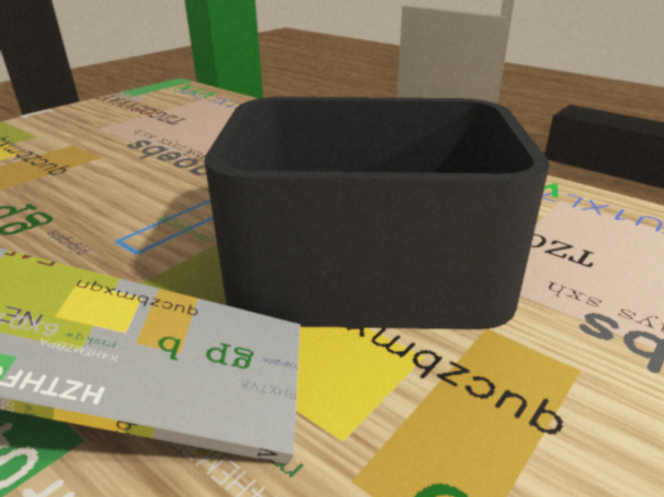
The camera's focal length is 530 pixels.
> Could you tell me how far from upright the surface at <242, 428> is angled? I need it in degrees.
70
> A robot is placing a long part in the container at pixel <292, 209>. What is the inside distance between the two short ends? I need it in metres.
0.134
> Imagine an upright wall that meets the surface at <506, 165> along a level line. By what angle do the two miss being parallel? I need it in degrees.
0
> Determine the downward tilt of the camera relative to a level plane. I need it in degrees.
32
